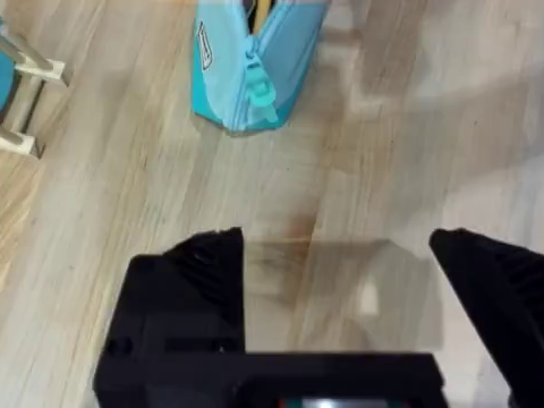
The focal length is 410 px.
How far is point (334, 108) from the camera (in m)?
0.337
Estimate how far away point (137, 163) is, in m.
0.342
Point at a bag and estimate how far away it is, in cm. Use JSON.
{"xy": [249, 67], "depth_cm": 26.0}
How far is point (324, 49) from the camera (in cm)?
34.7
